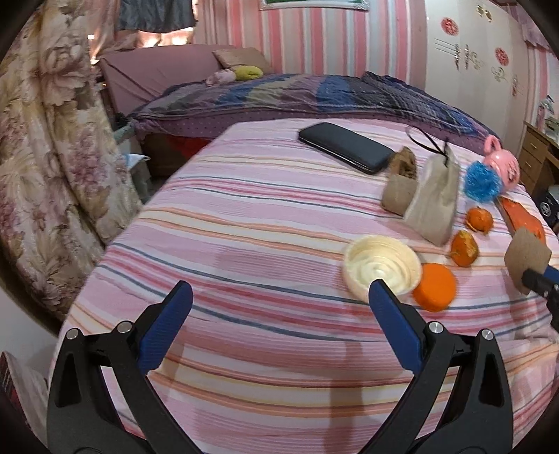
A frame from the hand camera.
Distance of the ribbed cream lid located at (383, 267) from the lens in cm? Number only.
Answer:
15.6
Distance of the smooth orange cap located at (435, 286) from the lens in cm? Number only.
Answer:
12.6
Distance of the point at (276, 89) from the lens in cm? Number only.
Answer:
88.2
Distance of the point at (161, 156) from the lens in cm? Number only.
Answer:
115.1
